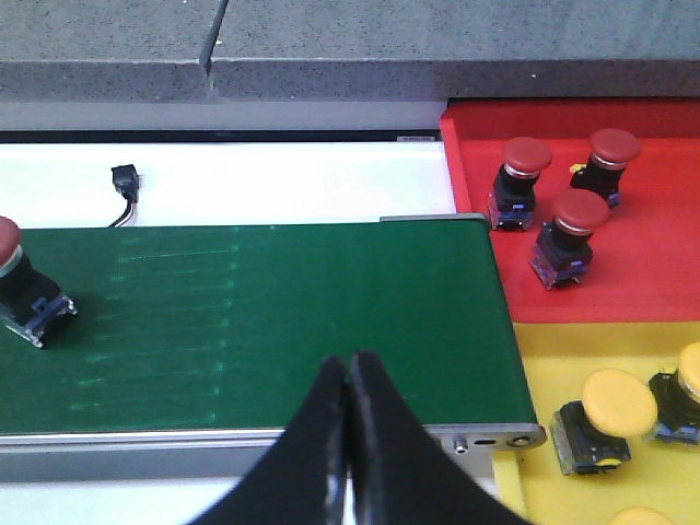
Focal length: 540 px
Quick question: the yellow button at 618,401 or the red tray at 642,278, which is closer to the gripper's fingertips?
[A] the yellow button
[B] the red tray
[A]
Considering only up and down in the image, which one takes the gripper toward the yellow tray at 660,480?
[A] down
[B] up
[A]
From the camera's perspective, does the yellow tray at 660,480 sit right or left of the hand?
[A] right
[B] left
[A]
